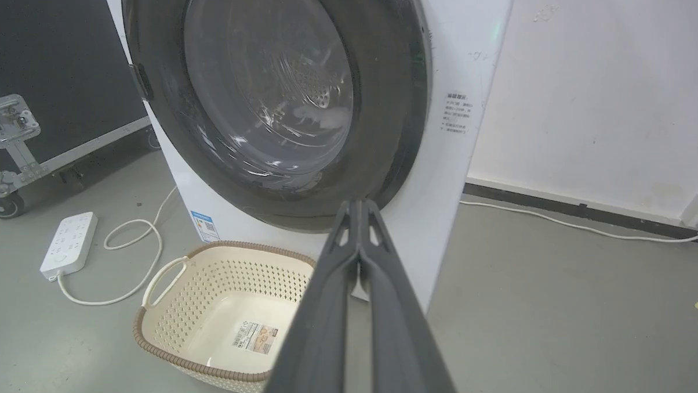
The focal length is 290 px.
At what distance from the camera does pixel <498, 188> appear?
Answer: 91.7 cm
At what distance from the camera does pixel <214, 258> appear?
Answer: 61.3 cm
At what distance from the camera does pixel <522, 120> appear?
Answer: 78.2 cm
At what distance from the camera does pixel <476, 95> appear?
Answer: 31.2 cm
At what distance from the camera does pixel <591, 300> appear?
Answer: 64.7 cm
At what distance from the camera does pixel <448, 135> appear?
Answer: 34.9 cm
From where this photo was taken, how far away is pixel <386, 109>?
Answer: 32.0 cm
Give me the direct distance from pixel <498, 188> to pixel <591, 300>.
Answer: 39.3 cm
